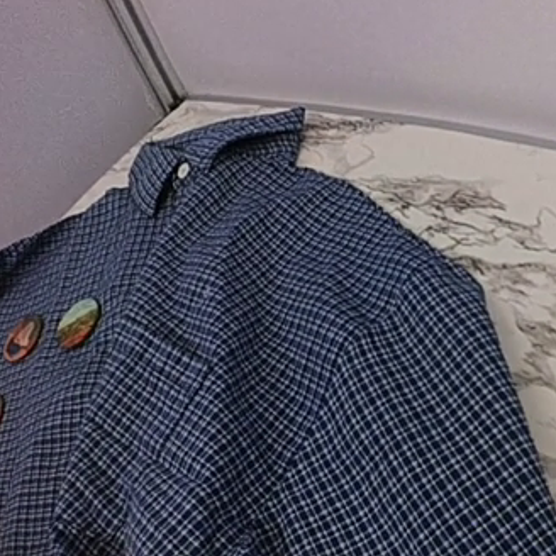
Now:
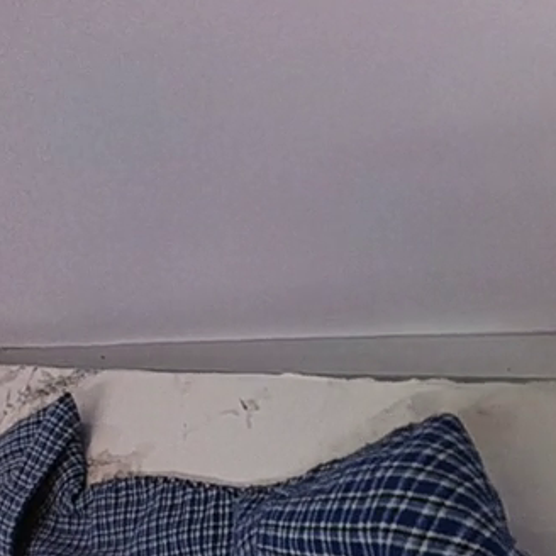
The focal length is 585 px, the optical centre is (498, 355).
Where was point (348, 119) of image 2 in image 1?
out of view
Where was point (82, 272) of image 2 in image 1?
[440, 44]
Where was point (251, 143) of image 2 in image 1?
out of view
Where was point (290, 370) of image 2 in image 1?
out of view
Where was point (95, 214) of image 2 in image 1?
[520, 11]
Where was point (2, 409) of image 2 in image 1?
hidden
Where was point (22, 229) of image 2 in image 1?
out of view
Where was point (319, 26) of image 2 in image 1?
out of view
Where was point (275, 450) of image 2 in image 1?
out of view
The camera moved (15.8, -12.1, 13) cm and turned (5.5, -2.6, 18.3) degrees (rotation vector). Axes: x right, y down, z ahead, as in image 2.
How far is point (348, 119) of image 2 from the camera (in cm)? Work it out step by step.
Match in image 1: out of view, so can't triangulate
Depth by eye ~ 15.6 cm
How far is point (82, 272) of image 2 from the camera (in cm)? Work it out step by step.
Match in image 1: (440, 44)
Lens distortion: too large to triangulate
Depth by eye ~ 28.3 cm
